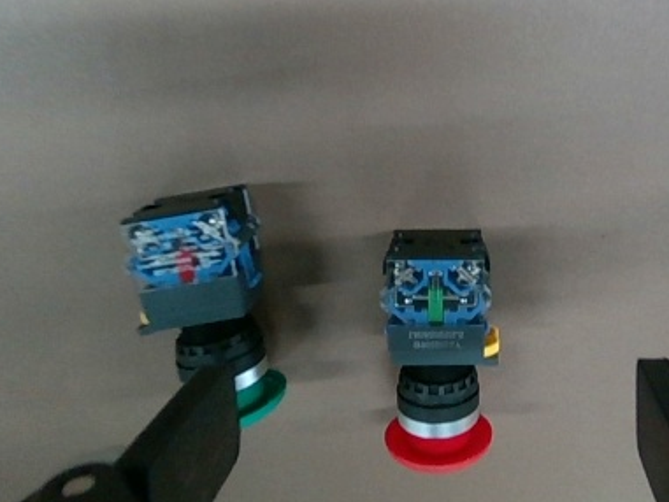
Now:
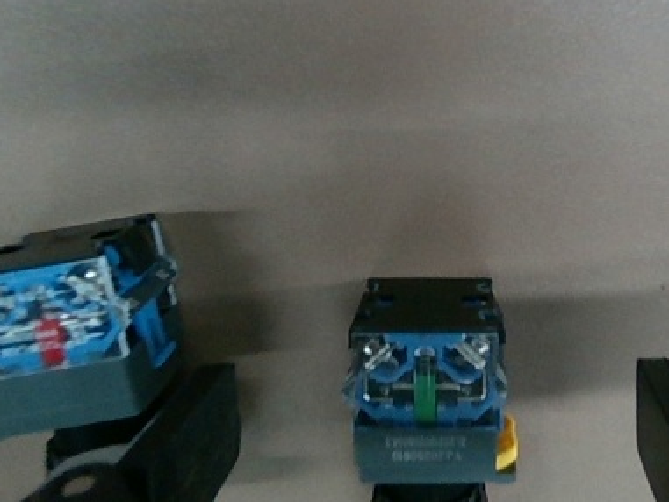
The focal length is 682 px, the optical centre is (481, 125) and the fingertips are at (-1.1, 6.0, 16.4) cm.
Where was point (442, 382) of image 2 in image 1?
[447, 294]
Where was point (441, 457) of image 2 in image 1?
[446, 346]
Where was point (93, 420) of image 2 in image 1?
[212, 320]
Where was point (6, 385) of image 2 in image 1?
[155, 295]
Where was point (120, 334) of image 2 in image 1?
[231, 261]
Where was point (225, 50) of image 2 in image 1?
[296, 65]
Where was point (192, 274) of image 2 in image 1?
[271, 227]
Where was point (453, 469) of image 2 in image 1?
[455, 355]
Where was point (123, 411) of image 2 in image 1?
[233, 313]
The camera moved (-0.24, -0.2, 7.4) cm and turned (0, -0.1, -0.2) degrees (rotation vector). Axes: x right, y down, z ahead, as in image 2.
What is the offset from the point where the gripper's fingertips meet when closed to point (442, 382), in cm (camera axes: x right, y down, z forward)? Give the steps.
In image 1: (447, 294)
Lens distortion: small
With the camera's turn undone = (447, 294) rotated by (0, 0.1, 0.2) degrees = (448, 294)
Parallax in y = 294 - 382 = -88 px
Pixels from centre = 294 - 125 = 169 px
Depth = (focal length * move down - pixels from centre * move ahead) / parallax = (682 * (-0.2) - 169 * 7.4) / (-88) = (-136.4 - 1250.6) / (-88) = -1387 / (-88) = 15.8 cm
Right of the camera = (x - centre x) * depth / focal length = (442 - 481) * 15.8 / 682 = -0.9 cm
Down from the camera = (y - centre y) * depth / focal length = (382 - 125) * 15.8 / 682 = 6.0 cm
Offset = (right, down, depth) - fingertips = (-0.9, 6.0, 15.8) - (-1.1, 6.0, 16.4) = (0.2, 0.0, -0.6) cm
If I closed now, would that point be between the fingertips? yes
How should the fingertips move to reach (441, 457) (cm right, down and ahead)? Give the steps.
In image 1: (446, 346)
Lens distortion: small
With the camera's turn undone = (446, 346) rotated by (0, 0.1, 0.2) degrees = (446, 346)
Parallax in y = 346 - 457 = -111 px
Pixels from centre = 346 - 125 = 221 px
Depth = (focal length * move down - pixels from centre * move ahead) / parallax = (682 * (-0.2) - 221 * 7.4) / (-111) = (-136.4 - 1635.4) / (-111) = -1771.8 / (-111) = 16.0 cm
Right of the camera = (x - centre x) * depth / focal length = (441 - 481) * 16.0 / 682 = -0.9 cm
Down from the camera = (y - centre y) * depth / focal length = (457 - 125) * 16.0 / 682 = 7.8 cm
Offset = (right, down, depth) - fingertips = (-0.9, 7.8, 16.0) - (-1.1, 6.0, 16.4) = (0.2, 1.8, -0.4) cm
If I closed now, would that point be between the fingertips? no
